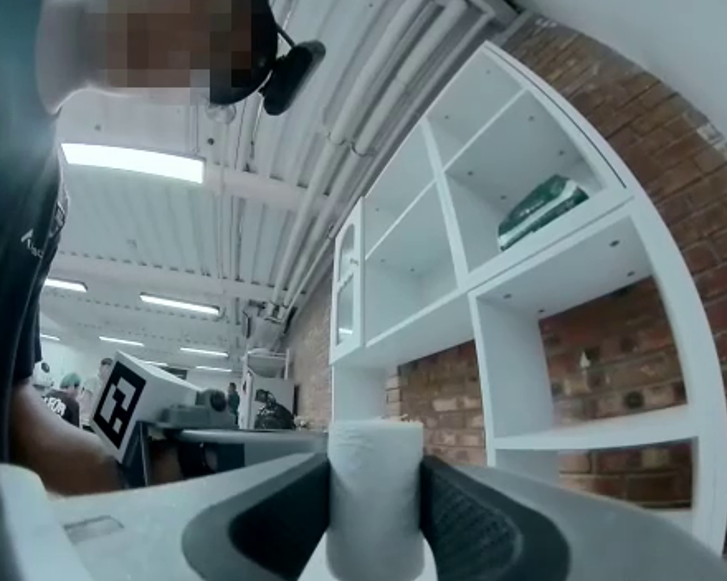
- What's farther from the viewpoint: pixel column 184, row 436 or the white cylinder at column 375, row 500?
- pixel column 184, row 436
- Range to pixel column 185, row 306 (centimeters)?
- about 335.2 cm
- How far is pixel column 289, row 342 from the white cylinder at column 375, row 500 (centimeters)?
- about 386.4 cm
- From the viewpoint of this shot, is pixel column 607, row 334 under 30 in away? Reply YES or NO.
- YES
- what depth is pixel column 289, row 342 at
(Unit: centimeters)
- about 369.9 cm
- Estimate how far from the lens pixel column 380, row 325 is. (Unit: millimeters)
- about 809 mm
